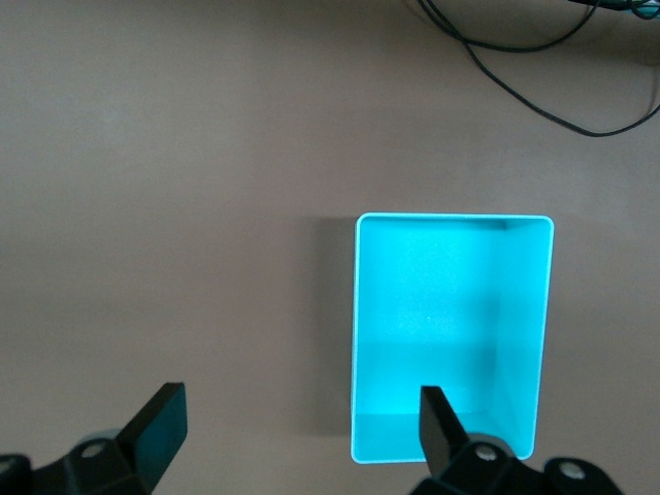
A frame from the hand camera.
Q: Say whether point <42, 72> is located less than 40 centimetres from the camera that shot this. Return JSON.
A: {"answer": false}
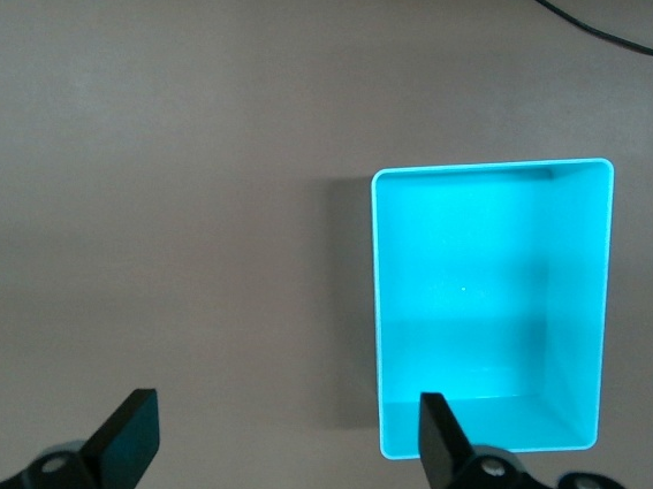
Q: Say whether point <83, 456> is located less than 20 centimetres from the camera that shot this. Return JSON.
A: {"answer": true}
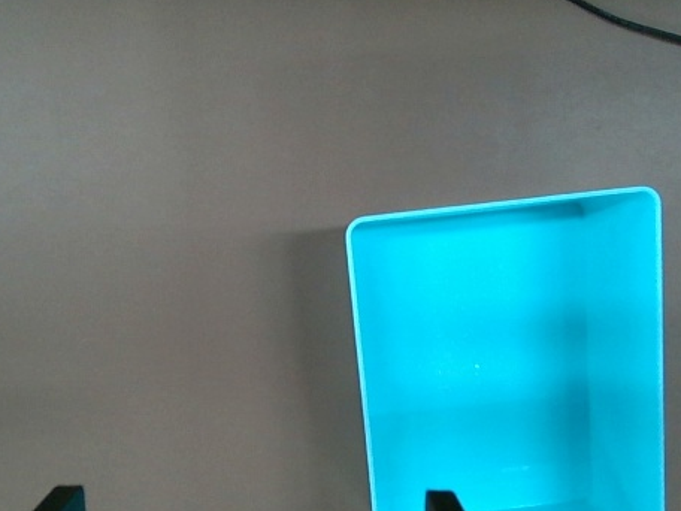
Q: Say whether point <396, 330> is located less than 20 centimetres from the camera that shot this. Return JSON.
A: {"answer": false}
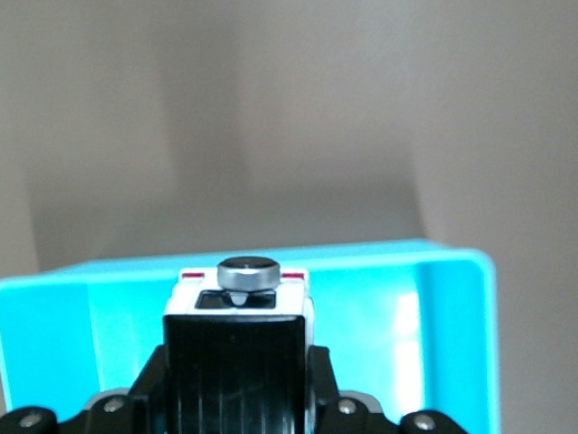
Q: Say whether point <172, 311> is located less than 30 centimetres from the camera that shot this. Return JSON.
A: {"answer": true}
